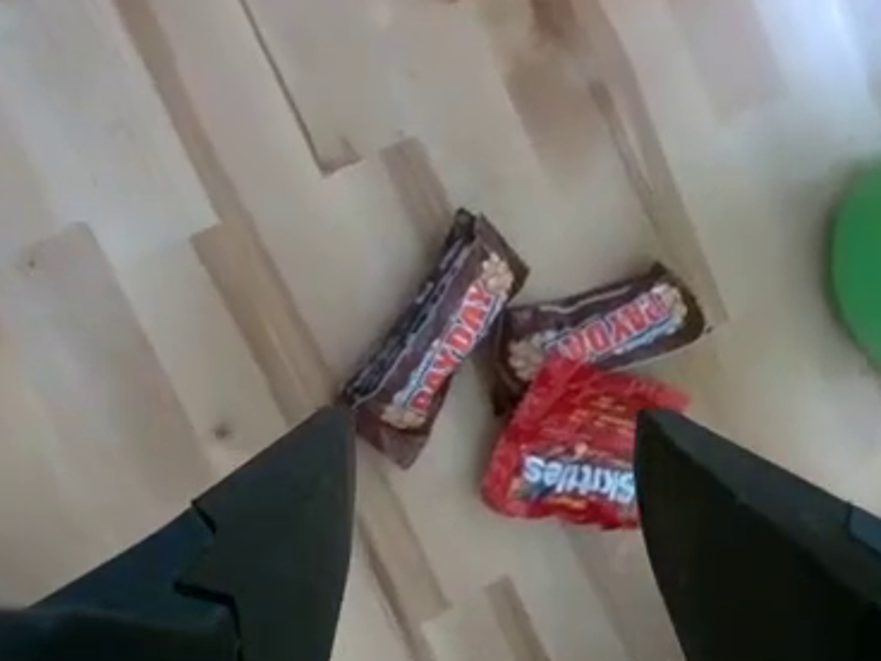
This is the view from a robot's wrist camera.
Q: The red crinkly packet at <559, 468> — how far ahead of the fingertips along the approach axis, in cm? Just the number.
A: 18.7
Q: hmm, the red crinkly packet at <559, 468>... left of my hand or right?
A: right
